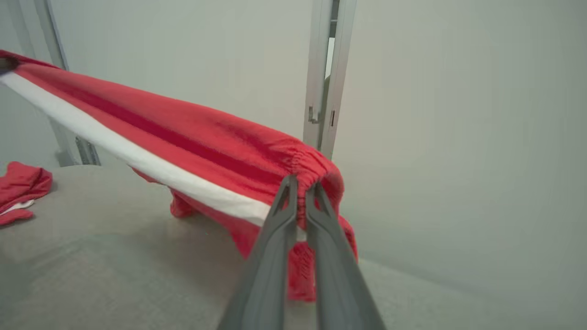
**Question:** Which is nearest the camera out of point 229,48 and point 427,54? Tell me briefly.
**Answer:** Point 427,54, it seems.

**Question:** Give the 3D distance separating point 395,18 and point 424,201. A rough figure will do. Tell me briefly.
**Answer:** 38 centimetres

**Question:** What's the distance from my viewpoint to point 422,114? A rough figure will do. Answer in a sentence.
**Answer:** That's 44 centimetres.

